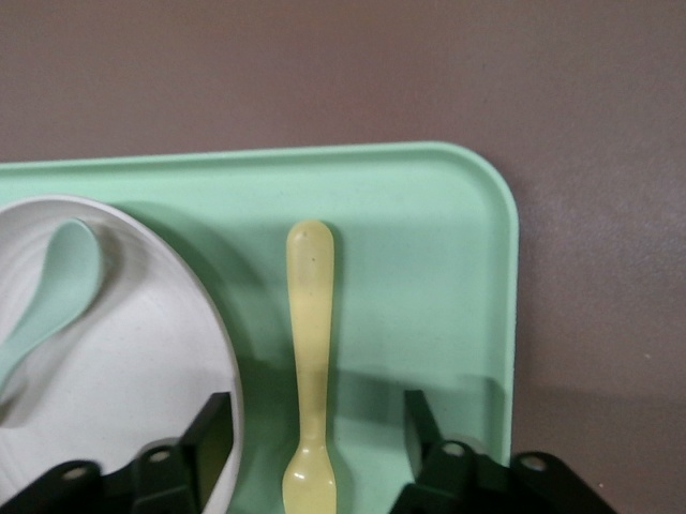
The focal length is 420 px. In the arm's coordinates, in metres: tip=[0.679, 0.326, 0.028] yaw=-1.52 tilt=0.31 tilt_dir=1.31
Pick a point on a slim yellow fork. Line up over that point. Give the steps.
Slim yellow fork: at (309, 321)
Spot straight below the gripper: (337, 388)
Offset right in the picture ≈ -0.011 m
Offset up in the picture ≈ 0.031 m
Picture right, in the arm's axes = (cos(yaw), sin(yaw)) = (cos(-1.52), sin(-1.52)) = (0.051, -0.999)
Picture up, in the arm's axes = (-sin(yaw), cos(yaw)) = (0.999, 0.051)
Move = offset right × picture right + offset up × picture up = -0.011 × (0.051, -0.999) + 0.031 × (0.999, 0.051) = (0.030, 0.013) m
New position = tip + move = (0.679, 0.326) + (0.030, 0.013) = (0.709, 0.339) m
Length of the move = √(0.030² + 0.013²) = 0.033 m
Already lined up (within 0.02 m)? 0.033 ≥ 0.02, so no
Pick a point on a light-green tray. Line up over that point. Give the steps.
Light-green tray: at (429, 268)
Spot straight below the gripper: (337, 388)
Offset right in the picture ≈ 0.041 m
Offset up in the picture ≈ 0.055 m
Picture right, in the arm's axes = (cos(yaw), sin(yaw)) = (cos(-1.52), sin(-1.52)) = (0.051, -0.999)
Picture up, in the arm's axes = (-sin(yaw), cos(yaw)) = (0.999, 0.051)
Move = offset right × picture right + offset up × picture up = 0.041 × (0.051, -0.999) + 0.055 × (0.999, 0.051) = (0.057, -0.038) m
New position = tip + move = (0.679, 0.326) + (0.057, -0.038) = (0.736, 0.288) m
Length of the move = √(0.057² + (-0.038)²) = 0.069 m
Already lined up (within 0.02 m)? 0.069 ≥ 0.02, so no
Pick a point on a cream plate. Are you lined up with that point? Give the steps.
Cream plate: at (129, 354)
Spot straight below the gripper: (337, 388)
Offset right in the picture ≈ -0.113 m
Offset up in the picture ≈ 0.009 m
Picture right, in the arm's axes = (cos(yaw), sin(yaw)) = (cos(-1.52), sin(-1.52)) = (0.051, -0.999)
Picture up, in the arm's axes = (-sin(yaw), cos(yaw)) = (0.999, 0.051)
Move = offset right × picture right + offset up × picture up = -0.113 × (0.051, -0.999) + 0.009 × (0.999, 0.051) = (0.003, 0.113) m
New position = tip + move = (0.679, 0.326) + (0.003, 0.113) = (0.682, 0.439) m
Length of the move = √(0.003² + 0.113²) = 0.113 m
Lined up (within 0.02 m)? 0.113 ≥ 0.02, so no
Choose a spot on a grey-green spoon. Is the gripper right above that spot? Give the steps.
Grey-green spoon: at (48, 304)
Spot straight below the gripper: (337, 388)
Offset right in the picture ≈ -0.147 m
Offset up in the picture ≈ 0.037 m
Picture right, in the arm's axes = (cos(yaw), sin(yaw)) = (cos(-1.52), sin(-1.52)) = (0.051, -0.999)
Picture up, in the arm's axes = (-sin(yaw), cos(yaw)) = (0.999, 0.051)
Move = offset right × picture right + offset up × picture up = -0.147 × (0.051, -0.999) + 0.037 × (0.999, 0.051) = (0.029, 0.149) m
New position = tip + move = (0.679, 0.326) + (0.029, 0.149) = (0.708, 0.475) m
Length of the move = √(0.029² + 0.149²) = 0.152 m
Lined up (within 0.02 m)? 0.152 ≥ 0.02, so no
